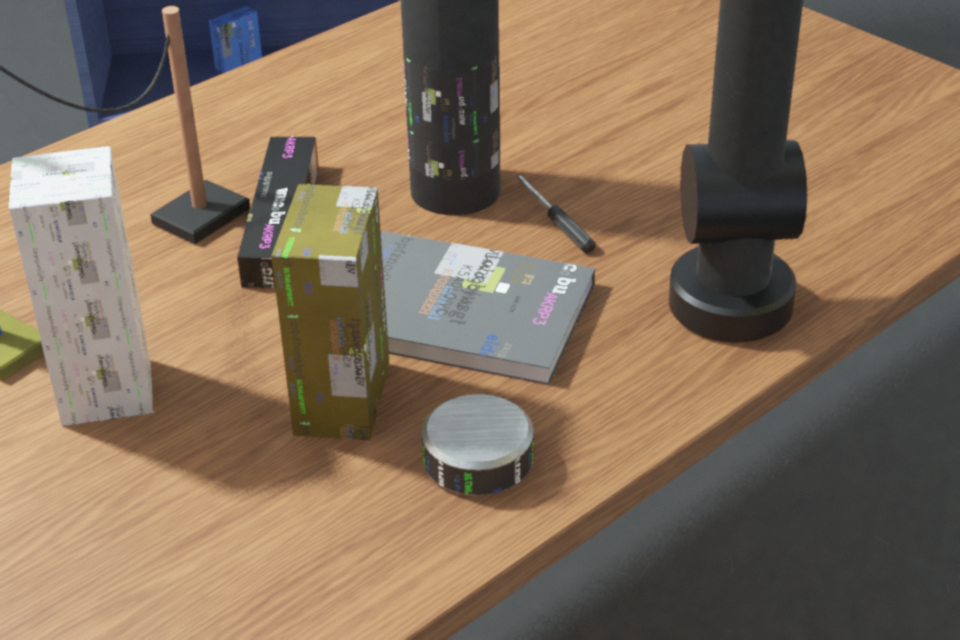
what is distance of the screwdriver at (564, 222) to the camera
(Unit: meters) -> 1.44
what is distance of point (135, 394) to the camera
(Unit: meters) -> 1.24
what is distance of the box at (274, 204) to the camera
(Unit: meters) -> 1.44
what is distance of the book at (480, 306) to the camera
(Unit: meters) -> 1.33
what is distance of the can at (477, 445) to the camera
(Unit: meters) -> 1.17
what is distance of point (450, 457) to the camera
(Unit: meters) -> 1.16
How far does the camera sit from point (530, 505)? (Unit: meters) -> 1.17
